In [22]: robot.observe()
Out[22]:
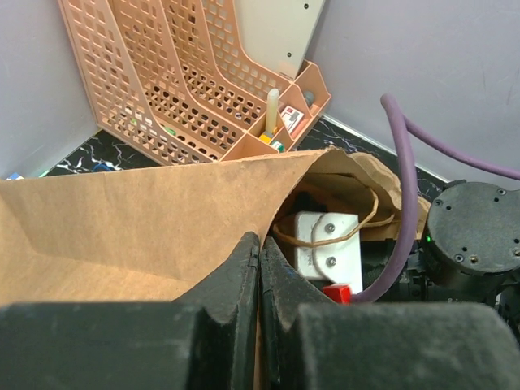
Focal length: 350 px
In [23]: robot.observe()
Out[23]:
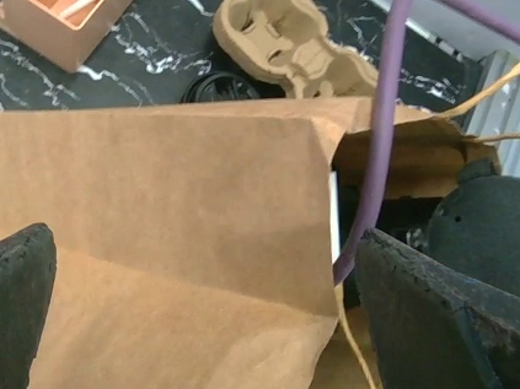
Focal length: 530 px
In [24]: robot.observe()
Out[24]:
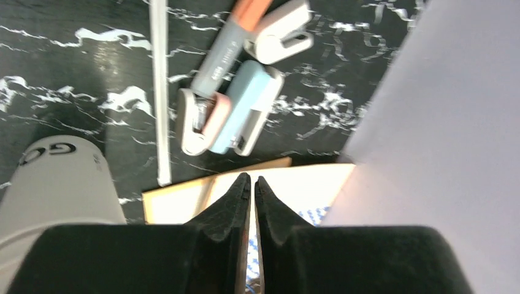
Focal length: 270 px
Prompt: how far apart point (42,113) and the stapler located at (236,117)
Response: roughly 0.162 m

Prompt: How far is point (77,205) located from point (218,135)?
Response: roughly 0.144 m

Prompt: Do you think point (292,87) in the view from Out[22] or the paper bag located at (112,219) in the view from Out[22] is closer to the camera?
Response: the paper bag located at (112,219) in the view from Out[22]

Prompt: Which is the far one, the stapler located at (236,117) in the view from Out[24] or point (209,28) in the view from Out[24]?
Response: the stapler located at (236,117) in the view from Out[24]

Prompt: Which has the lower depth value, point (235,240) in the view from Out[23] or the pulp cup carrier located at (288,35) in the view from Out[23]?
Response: point (235,240) in the view from Out[23]

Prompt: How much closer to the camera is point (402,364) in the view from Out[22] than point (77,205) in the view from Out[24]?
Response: 0.134 m

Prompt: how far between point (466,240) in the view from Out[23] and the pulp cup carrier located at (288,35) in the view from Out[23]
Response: roughly 0.404 m

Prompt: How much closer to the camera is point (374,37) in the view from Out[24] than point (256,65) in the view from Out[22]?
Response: 0.337 m

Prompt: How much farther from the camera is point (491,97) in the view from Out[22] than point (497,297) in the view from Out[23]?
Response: 0.497 m

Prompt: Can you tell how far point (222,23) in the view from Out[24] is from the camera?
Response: roughly 0.233 m

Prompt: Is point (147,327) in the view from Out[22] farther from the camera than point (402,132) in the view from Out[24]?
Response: no

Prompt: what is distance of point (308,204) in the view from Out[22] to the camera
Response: roughly 0.218 m

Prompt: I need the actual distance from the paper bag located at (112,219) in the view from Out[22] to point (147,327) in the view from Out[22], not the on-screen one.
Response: roughly 0.195 m

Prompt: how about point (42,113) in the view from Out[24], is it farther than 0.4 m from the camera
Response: no

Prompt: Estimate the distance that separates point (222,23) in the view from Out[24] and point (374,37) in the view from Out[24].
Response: roughly 0.211 m

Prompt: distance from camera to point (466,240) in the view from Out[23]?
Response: roughly 0.230 m

